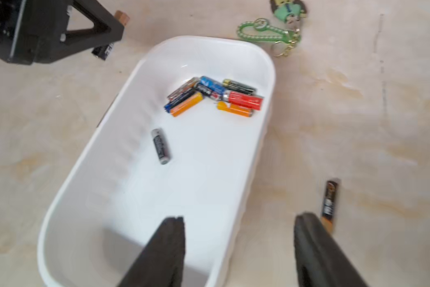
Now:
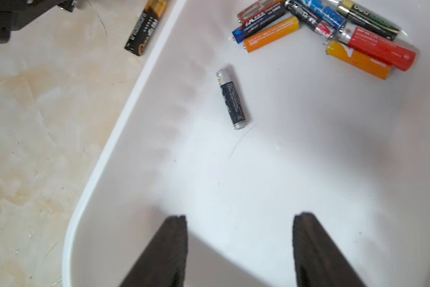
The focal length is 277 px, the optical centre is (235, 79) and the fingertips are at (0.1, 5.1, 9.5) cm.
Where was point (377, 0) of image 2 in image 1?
[241, 76]
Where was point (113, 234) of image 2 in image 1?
[77, 246]
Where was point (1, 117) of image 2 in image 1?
[3, 192]
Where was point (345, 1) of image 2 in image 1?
[225, 80]
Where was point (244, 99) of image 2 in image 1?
[168, 145]
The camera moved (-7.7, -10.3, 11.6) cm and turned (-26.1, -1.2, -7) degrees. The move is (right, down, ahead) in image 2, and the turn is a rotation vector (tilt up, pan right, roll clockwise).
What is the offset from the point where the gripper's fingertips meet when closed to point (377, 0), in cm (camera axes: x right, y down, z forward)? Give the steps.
In image 1: (241, 76)
Lens distortion: small
Without the rotation = (241, 76) rotated by (26.1, 1.2, 7) degrees = (257, -59)
Shift in x = 257 - 377 = -120 px
Pixels from centre = 257 - 235 = 22 px
Depth = (focal length * move right - pixels from centre * move ahead) / shift = (277 * (-7.7) - 22 * 11.6) / (-120) = (-2132.9 - 255.2) / (-120) = -2388.1 / (-120) = 19.9 cm
Right of the camera ≈ 10.2 cm
Down from the camera ≈ -5.3 cm
From the fingertips = (right, down, depth) - fingertips = (10.2, -5.3, 19.9) - (0.1, 5.1, 9.5) = (10.1, -10.4, 10.4) cm
Between the fingers? no
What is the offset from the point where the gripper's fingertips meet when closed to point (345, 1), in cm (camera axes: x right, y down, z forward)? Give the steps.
In image 1: (225, 80)
Lens distortion: small
Without the rotation = (225, 80) rotated by (26.1, 1.2, 7) degrees = (238, -56)
Shift in x = 238 - 345 = -107 px
Pixels from centre = 238 - 235 = 3 px
Depth = (focal length * move right - pixels from centre * move ahead) / shift = (277 * (-7.7) - 3 * 11.6) / (-107) = (-2132.9 - 34.8) / (-107) = -2167.7 / (-107) = 20.3 cm
Right of the camera ≈ 8.0 cm
Down from the camera ≈ -5.3 cm
From the fingertips = (right, down, depth) - fingertips = (8.0, -5.3, 20.3) - (0.1, 5.1, 9.5) = (7.9, -10.4, 10.8) cm
Between the fingers? no
